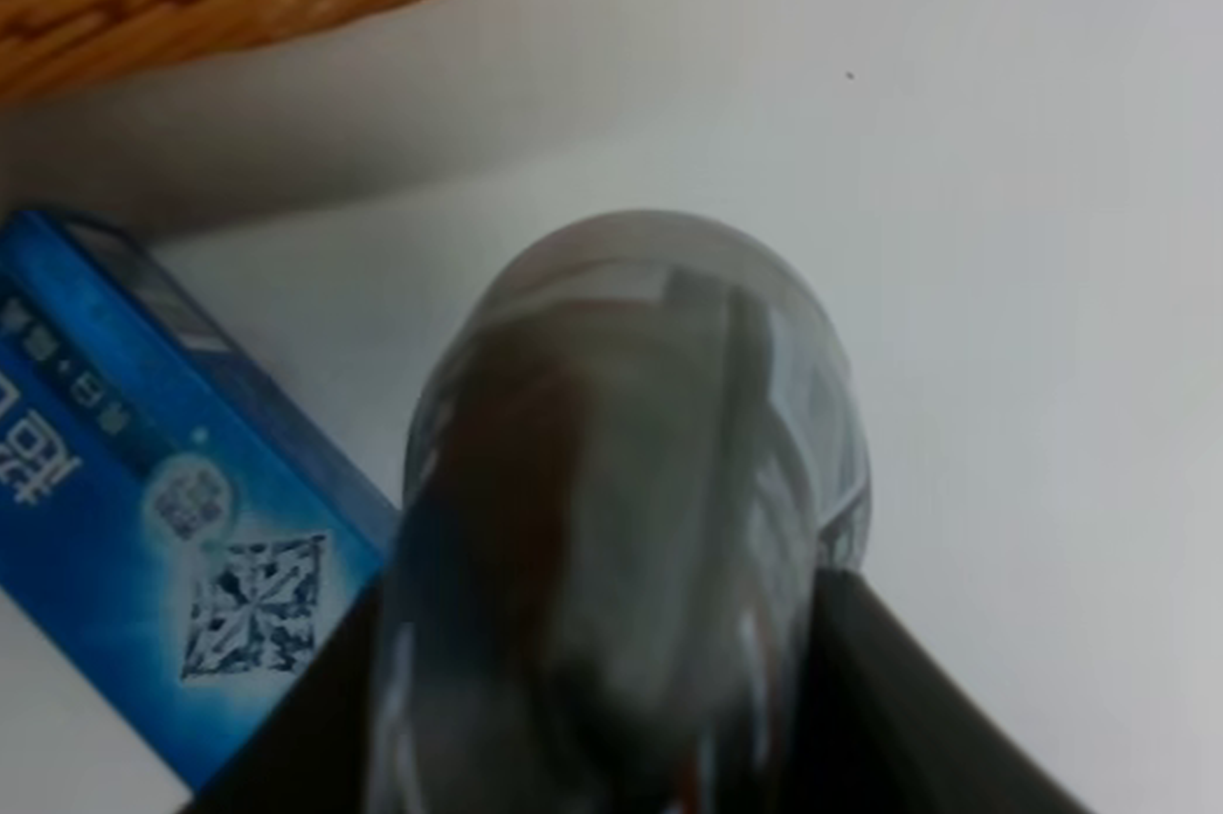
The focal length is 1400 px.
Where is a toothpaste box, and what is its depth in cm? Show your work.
Pixel: (178, 527)
Opposite edges: (10, 595), (252, 361)
Size in pixels = √((252 − 10)² + (595 − 361)²) = 337 px
Real size ≈ 6.4 cm
Depth = focal length × real size ÷ size in pixels = 1400 × 6.4 ÷ 337 = 26.6 cm
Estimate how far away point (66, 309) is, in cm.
26.6
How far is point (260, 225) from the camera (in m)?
0.306
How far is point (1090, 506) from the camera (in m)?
0.285
